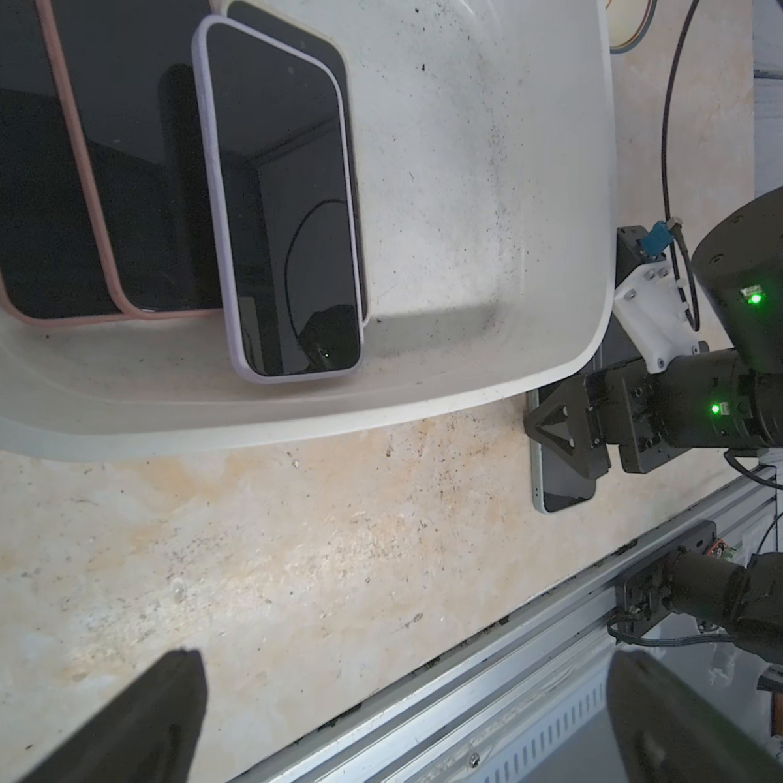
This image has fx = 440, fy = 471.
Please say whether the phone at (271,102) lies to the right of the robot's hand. no
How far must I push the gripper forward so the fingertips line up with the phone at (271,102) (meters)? The remaining forward travel before the fingers are even with the phone at (271,102) is 0.184 m.
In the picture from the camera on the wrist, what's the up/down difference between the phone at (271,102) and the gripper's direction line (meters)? Aligning the fingers with the phone at (271,102), as seen in the wrist camera, takes a vertical move of 0.115 m up.
